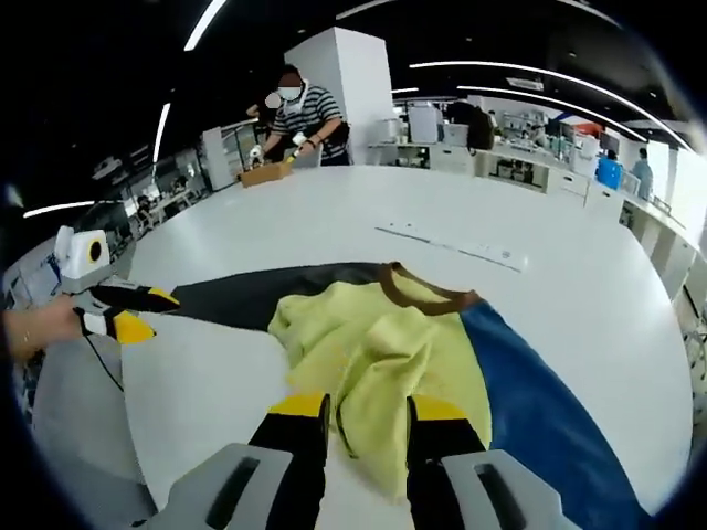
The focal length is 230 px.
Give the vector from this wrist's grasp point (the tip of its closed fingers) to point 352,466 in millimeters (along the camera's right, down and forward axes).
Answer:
(-19, 91, 21)

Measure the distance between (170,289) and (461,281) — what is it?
23.28 inches

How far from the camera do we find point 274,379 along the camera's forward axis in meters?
0.223

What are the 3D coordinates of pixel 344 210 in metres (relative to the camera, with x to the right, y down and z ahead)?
(-0.049, -0.195, 0.579)

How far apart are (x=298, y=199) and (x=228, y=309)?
1.726 ft

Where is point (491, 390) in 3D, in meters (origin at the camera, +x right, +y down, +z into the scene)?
(0.118, 0.096, 0.178)

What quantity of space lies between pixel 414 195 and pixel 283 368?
1.834 ft

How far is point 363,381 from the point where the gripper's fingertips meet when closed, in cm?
6.1

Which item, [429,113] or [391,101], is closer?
[429,113]

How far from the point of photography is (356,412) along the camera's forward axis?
165mm

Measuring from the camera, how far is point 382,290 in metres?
0.307

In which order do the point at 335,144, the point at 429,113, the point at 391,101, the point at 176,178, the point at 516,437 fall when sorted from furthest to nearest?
the point at 176,178
the point at 391,101
the point at 429,113
the point at 335,144
the point at 516,437

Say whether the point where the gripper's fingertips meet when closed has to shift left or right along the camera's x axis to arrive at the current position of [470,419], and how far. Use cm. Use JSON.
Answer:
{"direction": "right", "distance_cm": 7.9}

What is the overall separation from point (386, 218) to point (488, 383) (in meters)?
0.409

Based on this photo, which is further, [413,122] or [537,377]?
[413,122]

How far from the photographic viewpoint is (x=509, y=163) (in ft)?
11.026

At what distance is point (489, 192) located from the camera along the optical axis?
609 millimetres

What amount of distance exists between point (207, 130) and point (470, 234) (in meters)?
6.390

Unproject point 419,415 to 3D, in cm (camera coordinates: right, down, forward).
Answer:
(2.3, 5.4, 8.5)

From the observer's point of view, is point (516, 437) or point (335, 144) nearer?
point (516, 437)

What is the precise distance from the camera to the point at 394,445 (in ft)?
0.454

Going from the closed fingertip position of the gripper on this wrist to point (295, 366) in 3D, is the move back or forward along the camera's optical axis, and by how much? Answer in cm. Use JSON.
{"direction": "forward", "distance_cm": 7.9}

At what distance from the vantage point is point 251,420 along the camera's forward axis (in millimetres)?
186

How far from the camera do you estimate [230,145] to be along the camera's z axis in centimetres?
450.8

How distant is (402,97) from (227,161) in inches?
187.74

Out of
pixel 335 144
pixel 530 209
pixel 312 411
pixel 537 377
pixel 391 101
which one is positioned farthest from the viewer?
pixel 391 101

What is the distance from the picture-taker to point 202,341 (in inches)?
10.85
